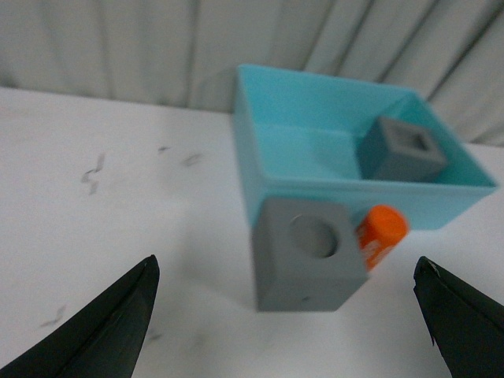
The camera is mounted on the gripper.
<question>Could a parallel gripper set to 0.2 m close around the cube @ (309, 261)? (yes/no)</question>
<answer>Yes.</answer>
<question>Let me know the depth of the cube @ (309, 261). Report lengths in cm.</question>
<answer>28.4 cm.</answer>
